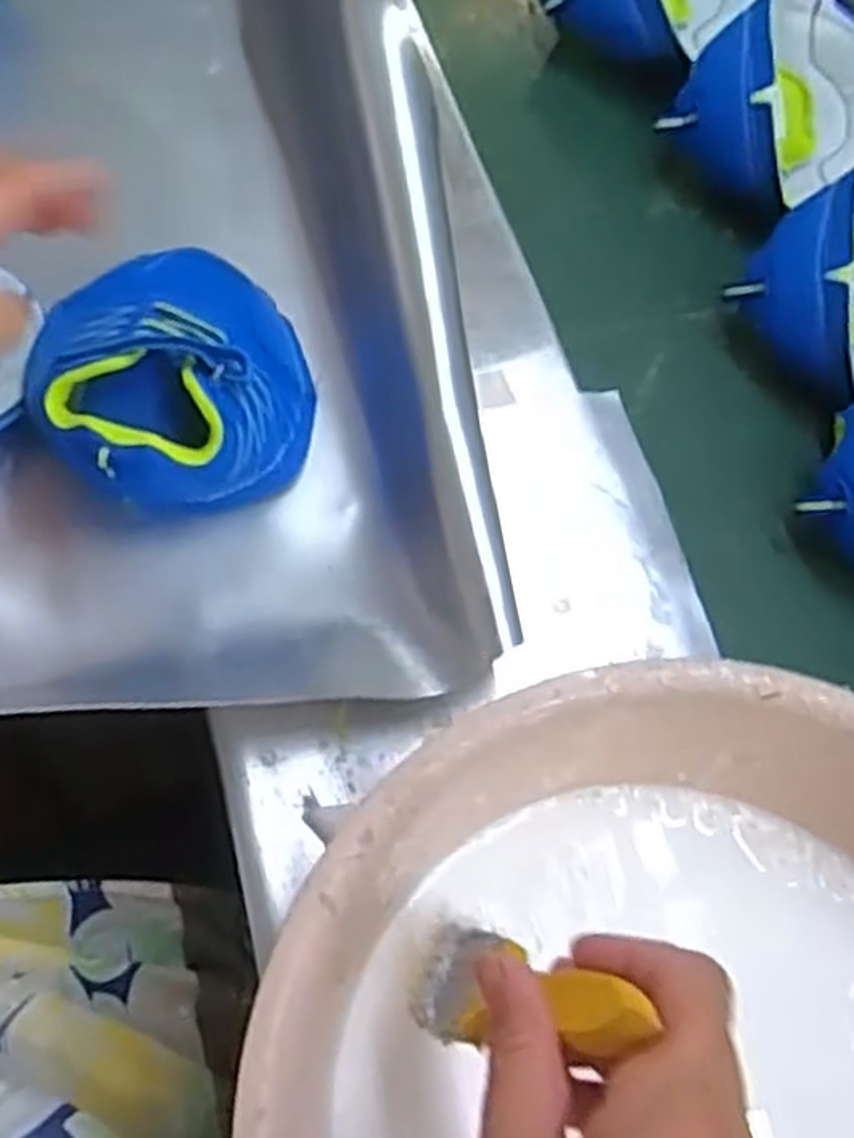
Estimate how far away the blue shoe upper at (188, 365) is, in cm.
52.8
